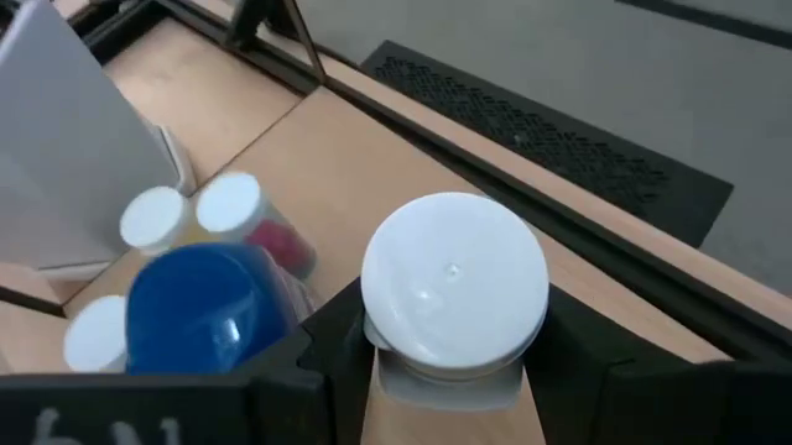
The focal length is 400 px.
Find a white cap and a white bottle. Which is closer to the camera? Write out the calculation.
White cap: at (155, 218), depth ≈ 15.5 cm
White bottle: at (454, 283), depth ≈ 8.3 cm
Depths: 8.3 < 15.5
Closer to the camera: white bottle
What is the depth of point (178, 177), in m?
0.278
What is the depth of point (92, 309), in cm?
14.2
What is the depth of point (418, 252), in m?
0.086
